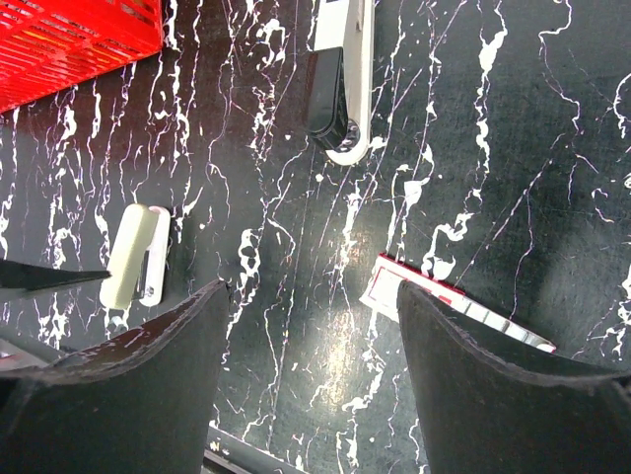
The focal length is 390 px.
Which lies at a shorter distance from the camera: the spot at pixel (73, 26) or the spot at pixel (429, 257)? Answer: The spot at pixel (429, 257)
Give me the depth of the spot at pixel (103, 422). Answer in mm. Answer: 61 millimeters
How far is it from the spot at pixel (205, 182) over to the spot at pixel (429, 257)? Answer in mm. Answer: 228 millimeters
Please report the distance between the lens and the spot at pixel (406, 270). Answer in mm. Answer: 285 millimeters
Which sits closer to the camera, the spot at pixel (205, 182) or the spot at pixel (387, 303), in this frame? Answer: The spot at pixel (387, 303)
